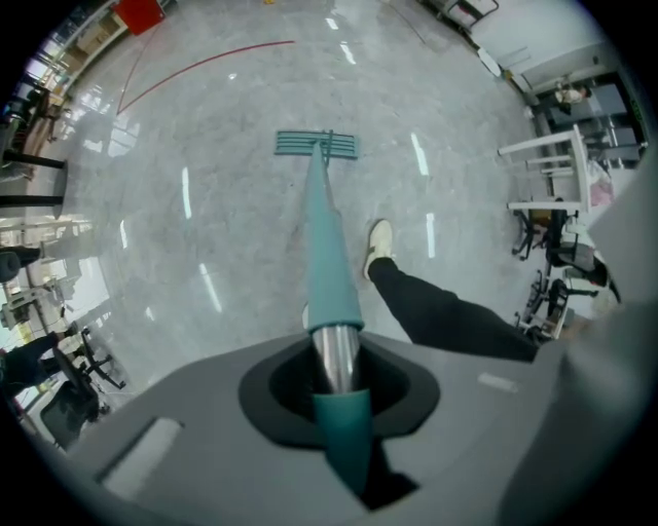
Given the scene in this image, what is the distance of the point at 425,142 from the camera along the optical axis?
0.592 meters

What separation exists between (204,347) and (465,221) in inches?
60.91

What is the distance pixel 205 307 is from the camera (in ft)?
1.756

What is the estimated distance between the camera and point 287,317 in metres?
0.613

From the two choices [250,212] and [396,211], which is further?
[396,211]

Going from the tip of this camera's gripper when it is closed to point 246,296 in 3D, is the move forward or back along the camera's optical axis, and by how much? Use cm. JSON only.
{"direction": "forward", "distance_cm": 45.6}

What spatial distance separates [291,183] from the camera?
525 mm

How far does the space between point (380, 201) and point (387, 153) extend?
0.227m

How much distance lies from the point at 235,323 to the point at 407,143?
1125 mm

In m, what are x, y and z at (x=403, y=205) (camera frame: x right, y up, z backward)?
(0.336, 0.241, -0.628)

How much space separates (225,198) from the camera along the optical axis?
0.487 meters

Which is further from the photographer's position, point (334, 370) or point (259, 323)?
point (259, 323)

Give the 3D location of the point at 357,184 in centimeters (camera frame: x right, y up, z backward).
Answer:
(11.6, 30.2, -57.4)

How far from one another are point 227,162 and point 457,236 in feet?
3.811

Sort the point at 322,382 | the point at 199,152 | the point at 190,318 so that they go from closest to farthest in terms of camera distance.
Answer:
the point at 322,382 → the point at 199,152 → the point at 190,318

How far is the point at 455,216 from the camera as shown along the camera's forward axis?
0.698 meters

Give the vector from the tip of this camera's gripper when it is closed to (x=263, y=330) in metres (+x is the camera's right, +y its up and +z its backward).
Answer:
(-0.286, -0.251, -0.492)

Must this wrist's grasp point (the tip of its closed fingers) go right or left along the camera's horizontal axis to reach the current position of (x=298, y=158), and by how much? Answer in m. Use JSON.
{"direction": "left", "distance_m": 0.118}

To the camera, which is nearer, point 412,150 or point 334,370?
point 334,370

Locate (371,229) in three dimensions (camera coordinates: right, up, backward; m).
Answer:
(0.180, 0.126, -0.620)

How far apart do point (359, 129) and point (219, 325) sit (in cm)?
102.8

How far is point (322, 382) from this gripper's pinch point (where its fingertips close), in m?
0.040

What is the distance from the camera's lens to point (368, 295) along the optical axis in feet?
2.195

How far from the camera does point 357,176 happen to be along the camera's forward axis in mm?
567

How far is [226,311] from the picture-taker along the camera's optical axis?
0.558 metres

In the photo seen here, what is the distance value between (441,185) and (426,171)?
0.123 meters

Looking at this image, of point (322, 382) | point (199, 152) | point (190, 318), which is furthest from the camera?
point (190, 318)
